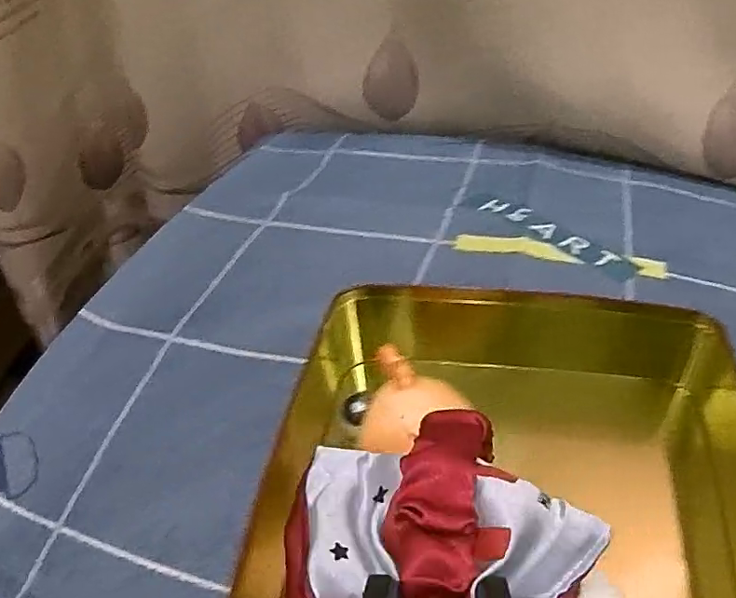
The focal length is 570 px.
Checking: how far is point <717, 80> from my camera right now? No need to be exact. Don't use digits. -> Fifteen inches
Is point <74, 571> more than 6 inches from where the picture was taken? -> Yes
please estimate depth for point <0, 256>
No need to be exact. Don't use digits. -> Twenty-two inches
